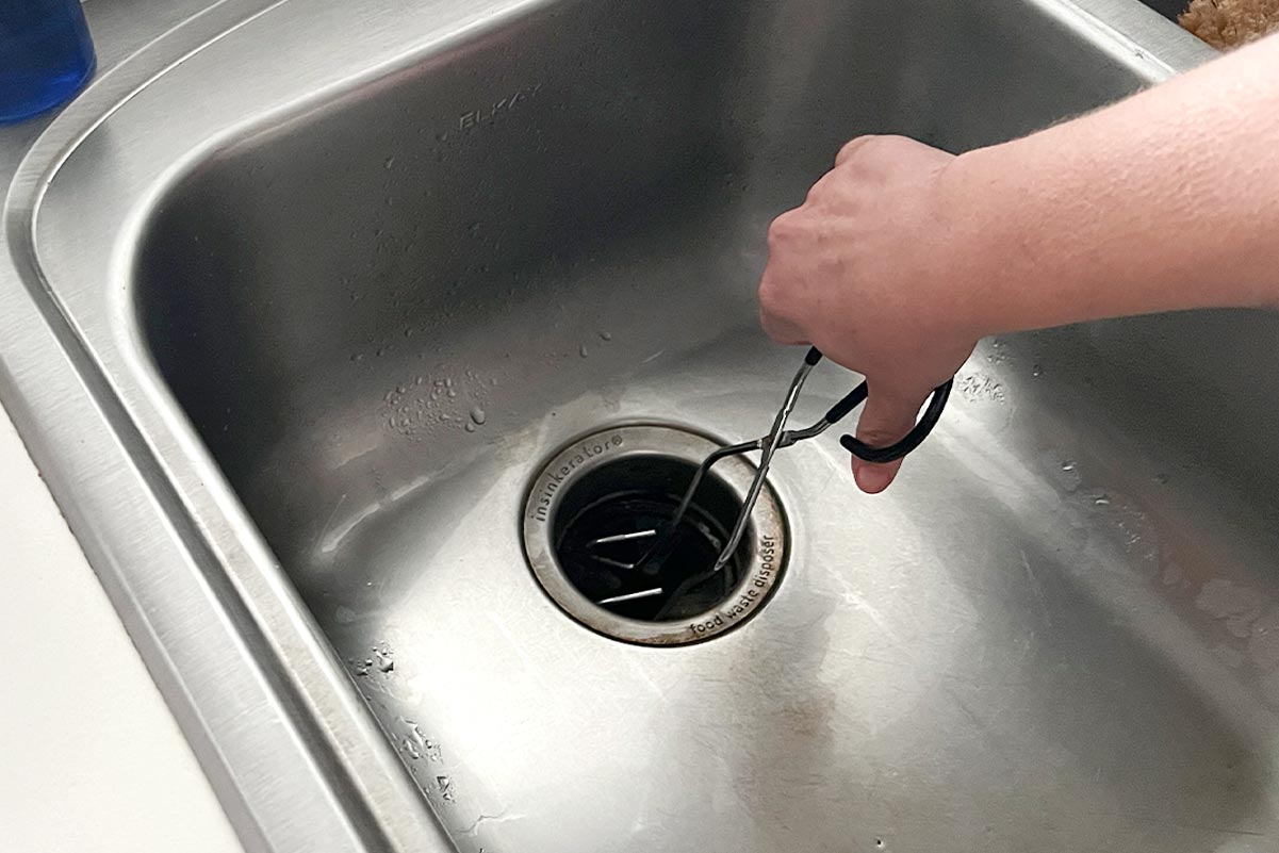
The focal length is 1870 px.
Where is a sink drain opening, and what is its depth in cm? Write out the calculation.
Location: (625, 528)
Edges: (528, 501), (780, 577)
Apparent size = √((780 − 528)² + (577 − 501)²) = 263 px
Actual size ≈ 11.2 cm
Depth = focal length × actual size ÷ apparent size = 1870 × 11.2 ÷ 263 = 79.6 cm
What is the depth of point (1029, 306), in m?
0.58
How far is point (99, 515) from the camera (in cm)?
57.6
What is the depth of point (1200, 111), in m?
0.54
